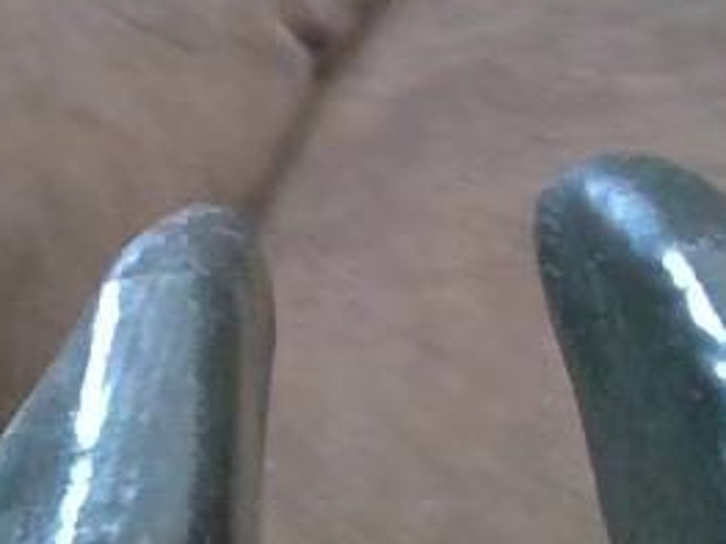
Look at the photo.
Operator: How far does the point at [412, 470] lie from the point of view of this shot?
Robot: approx. 24.4 cm
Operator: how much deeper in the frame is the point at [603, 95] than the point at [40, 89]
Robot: approx. 8.9 cm
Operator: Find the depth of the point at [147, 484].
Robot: approx. 5.9 cm
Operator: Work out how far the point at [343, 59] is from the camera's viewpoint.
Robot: approx. 31.9 cm
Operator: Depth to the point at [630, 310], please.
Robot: approx. 8.0 cm
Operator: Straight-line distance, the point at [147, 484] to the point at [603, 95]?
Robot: approx. 25.8 cm
